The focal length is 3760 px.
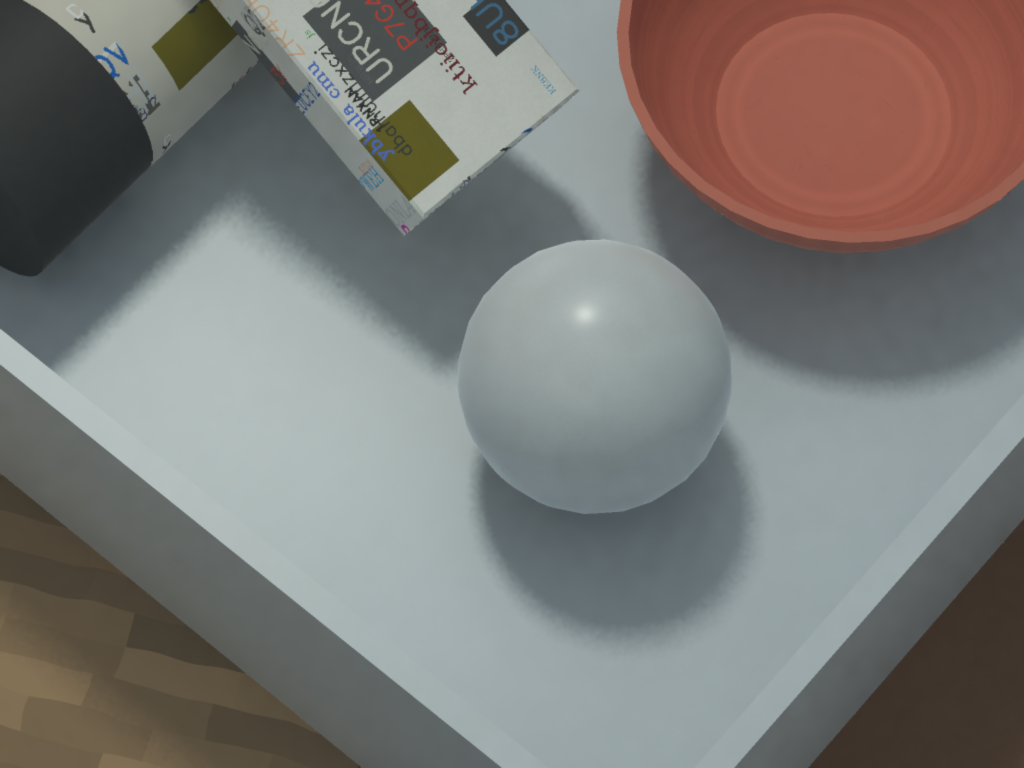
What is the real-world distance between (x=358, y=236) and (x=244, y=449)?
67 millimetres

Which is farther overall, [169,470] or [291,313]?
[291,313]

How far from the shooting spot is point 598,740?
2.986ft

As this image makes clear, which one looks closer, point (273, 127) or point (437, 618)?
point (437, 618)

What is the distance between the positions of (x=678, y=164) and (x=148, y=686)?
183 mm

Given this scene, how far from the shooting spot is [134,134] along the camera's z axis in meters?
0.936

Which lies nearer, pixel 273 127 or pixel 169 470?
pixel 169 470

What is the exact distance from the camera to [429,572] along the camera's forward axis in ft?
3.048

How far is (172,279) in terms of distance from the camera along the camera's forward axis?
0.964 meters

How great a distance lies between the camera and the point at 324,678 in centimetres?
87.6

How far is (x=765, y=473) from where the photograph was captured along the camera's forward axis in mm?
943

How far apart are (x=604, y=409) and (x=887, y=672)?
10.1 centimetres

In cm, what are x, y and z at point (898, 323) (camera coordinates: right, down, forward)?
(9.9, -1.5, 96.2)

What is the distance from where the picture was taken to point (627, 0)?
95.5 cm

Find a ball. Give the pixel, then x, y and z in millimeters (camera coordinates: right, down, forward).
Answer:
(594,376), at (19, -2, 883)

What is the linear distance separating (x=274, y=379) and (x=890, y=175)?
16.9cm

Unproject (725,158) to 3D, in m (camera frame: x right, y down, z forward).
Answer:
(0.055, -0.058, 0.976)

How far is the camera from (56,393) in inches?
34.22
